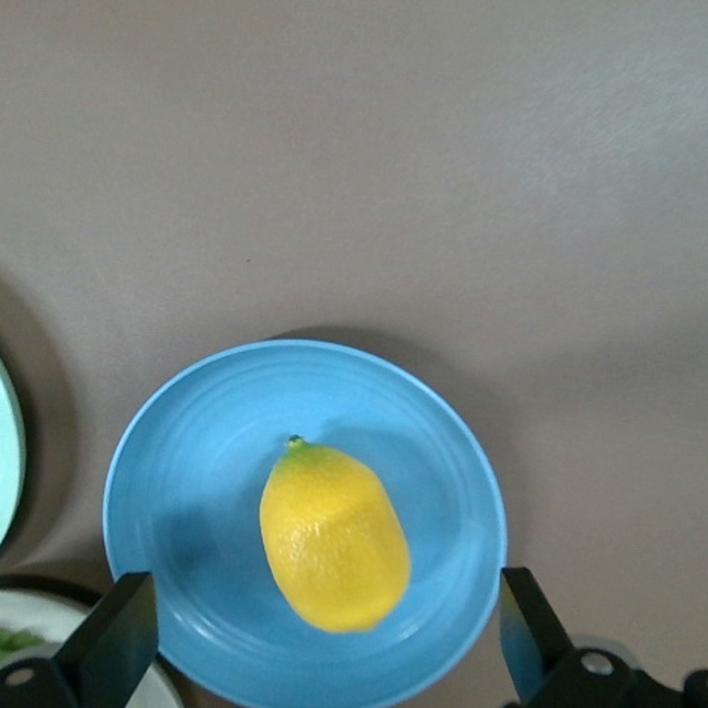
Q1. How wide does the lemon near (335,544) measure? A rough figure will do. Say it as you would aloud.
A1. Two inches.

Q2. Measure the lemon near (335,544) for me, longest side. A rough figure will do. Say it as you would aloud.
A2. Three inches.

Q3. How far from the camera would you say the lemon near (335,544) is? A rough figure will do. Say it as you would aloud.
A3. Nine inches.

